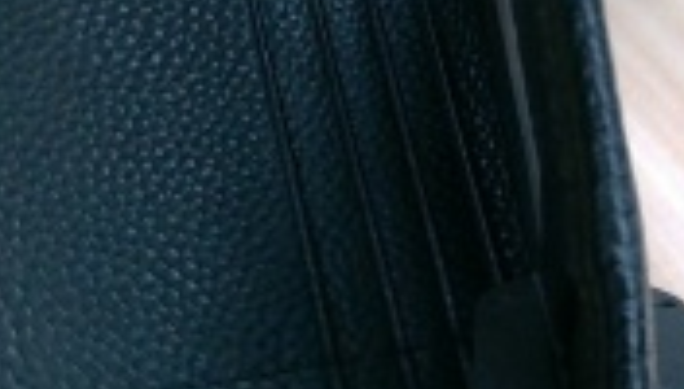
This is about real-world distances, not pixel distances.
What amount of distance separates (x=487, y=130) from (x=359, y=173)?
0.026m

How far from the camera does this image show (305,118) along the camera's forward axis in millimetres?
137

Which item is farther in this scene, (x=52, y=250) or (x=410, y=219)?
(x=410, y=219)

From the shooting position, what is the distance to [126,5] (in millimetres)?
135

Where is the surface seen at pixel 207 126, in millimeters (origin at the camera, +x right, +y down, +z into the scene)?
(-18, -9, 130)

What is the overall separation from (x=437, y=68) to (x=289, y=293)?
53 mm

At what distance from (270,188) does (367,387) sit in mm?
33

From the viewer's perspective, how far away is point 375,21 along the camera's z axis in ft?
0.503

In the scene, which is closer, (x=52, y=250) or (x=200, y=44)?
(x=52, y=250)

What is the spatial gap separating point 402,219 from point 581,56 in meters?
0.064

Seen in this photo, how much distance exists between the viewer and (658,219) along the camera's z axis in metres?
0.184

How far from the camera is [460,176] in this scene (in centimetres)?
14.2

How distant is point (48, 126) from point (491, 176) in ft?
0.218

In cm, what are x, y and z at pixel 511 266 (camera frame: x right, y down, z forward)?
(2.8, 1.2, 13.5)

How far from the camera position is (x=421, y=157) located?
0.463ft

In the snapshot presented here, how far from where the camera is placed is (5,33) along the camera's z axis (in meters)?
0.125

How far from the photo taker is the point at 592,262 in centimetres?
7.1

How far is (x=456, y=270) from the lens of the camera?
0.133 m

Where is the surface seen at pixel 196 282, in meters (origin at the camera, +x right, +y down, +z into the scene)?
(-0.019, 0.012, 0.117)
